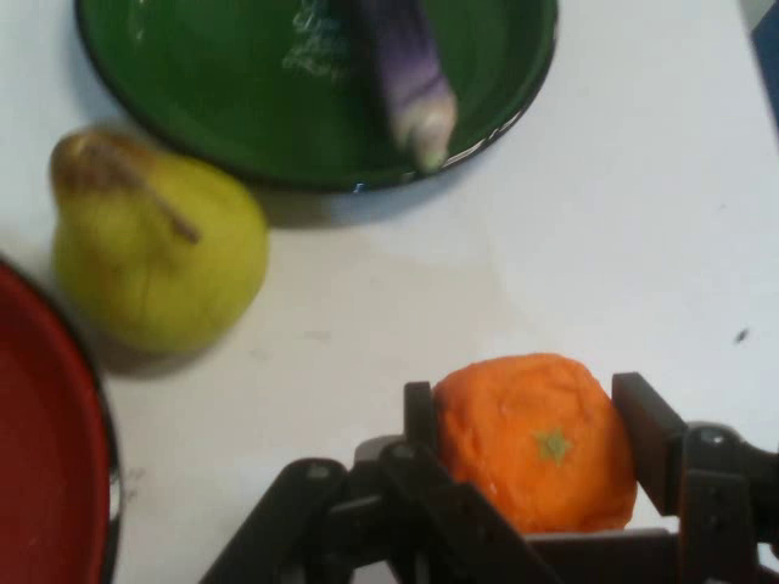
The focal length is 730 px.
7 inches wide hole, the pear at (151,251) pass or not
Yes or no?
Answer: Yes
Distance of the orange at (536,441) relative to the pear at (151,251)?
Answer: 5.8 inches
